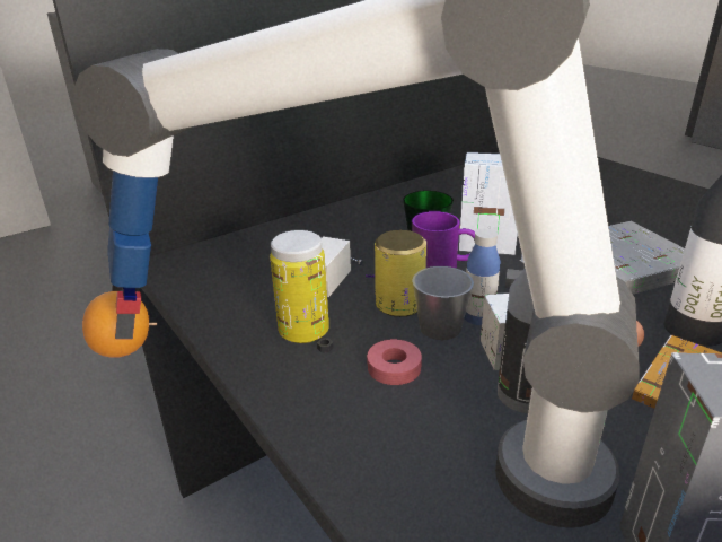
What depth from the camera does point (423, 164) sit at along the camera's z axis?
134.7 centimetres

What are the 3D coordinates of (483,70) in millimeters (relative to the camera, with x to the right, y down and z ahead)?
(81, -132, 386)

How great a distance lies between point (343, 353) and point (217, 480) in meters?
0.753

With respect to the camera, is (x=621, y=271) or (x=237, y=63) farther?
(x=621, y=271)

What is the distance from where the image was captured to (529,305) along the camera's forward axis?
24.17 inches

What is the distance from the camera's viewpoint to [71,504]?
131.4 centimetres

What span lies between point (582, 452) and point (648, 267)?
48.6 cm

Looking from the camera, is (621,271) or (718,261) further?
(621,271)

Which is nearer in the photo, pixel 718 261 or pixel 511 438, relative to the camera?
pixel 511 438

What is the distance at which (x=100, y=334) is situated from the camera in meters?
0.681

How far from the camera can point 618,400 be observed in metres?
0.469

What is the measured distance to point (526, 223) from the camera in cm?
44.9

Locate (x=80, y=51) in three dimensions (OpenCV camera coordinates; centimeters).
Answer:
(-41.0, -32.1, 85.5)

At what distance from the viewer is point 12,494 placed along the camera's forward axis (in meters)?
1.343

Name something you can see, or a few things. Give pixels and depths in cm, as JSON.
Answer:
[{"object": "jar", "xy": [299, 286], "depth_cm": 75.7}, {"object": "cup", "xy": [441, 309], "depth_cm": 77.3}, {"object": "mug", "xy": [440, 239], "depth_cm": 92.2}, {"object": "can", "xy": [397, 271], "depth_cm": 81.7}]

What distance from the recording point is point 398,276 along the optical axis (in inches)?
32.31

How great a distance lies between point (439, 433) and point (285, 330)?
0.848ft

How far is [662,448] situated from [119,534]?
1166 mm
